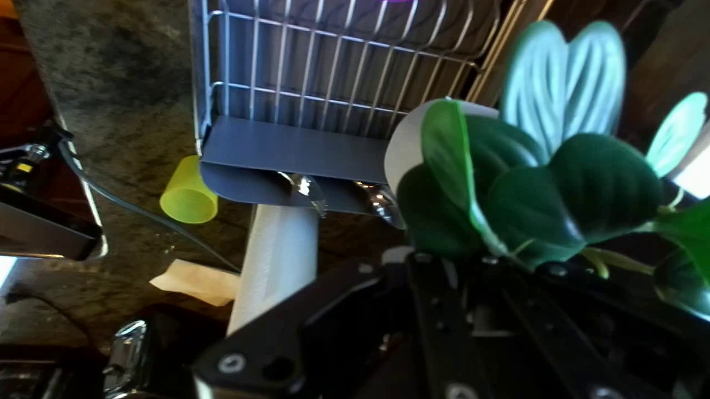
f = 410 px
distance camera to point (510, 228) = 13.3 centimeters
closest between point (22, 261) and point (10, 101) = Point (22, 261)
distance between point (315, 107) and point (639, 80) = 36.4 centimeters
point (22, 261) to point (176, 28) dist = 69.4 centimeters
